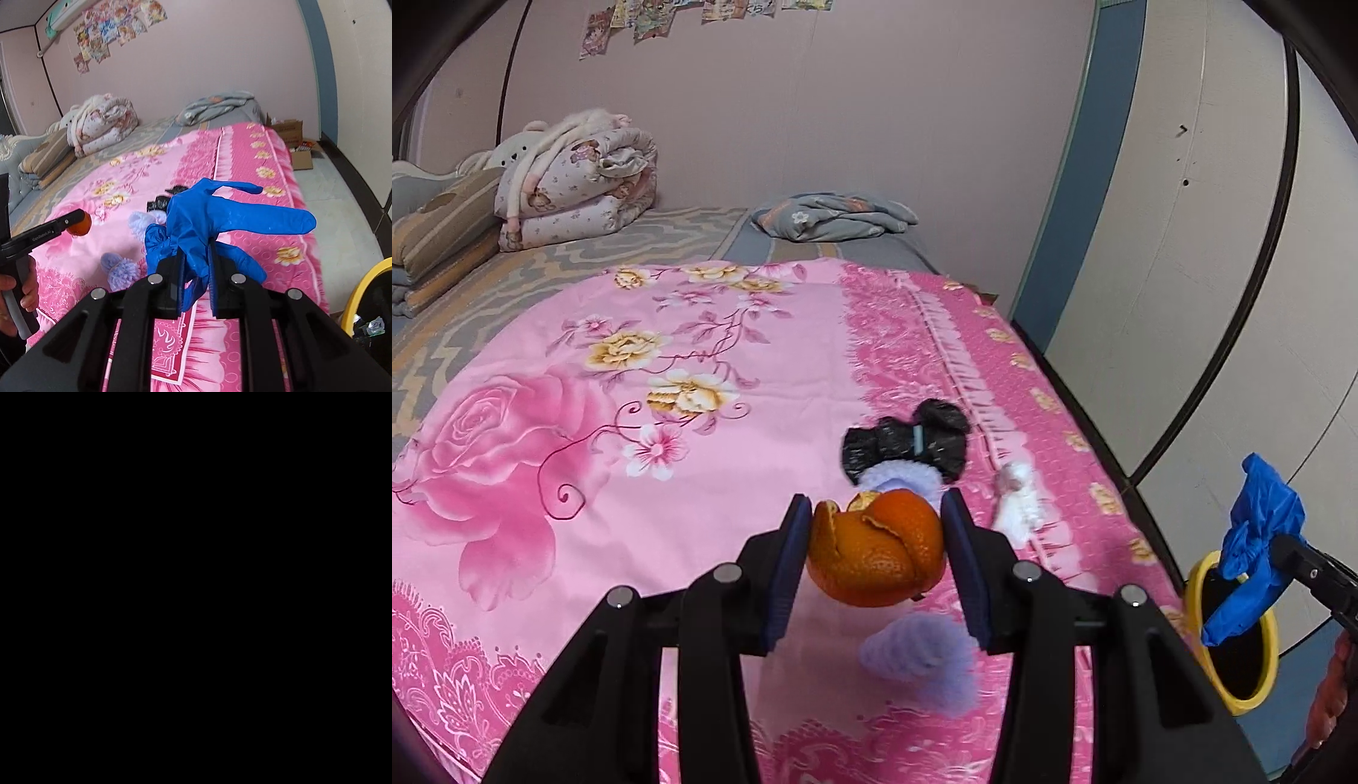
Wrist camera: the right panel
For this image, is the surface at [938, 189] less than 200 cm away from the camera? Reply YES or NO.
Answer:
YES
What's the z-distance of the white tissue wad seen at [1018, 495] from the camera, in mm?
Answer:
292 mm or so.
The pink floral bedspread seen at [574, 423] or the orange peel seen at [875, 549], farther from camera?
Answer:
The pink floral bedspread.
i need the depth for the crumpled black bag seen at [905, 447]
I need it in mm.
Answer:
Depth: 320 mm.
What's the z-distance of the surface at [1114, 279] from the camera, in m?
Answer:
It's about 1.085 m away.
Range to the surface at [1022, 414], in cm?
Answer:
Roughly 43.4 cm.
